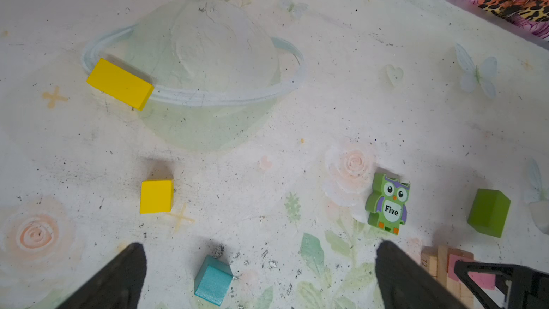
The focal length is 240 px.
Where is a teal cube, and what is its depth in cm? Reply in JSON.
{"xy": [215, 277], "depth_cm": 25.0}
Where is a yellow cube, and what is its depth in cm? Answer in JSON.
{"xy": [156, 190], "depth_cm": 24.8}
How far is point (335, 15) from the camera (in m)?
0.375
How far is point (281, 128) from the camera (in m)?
0.325
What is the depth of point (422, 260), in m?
0.351
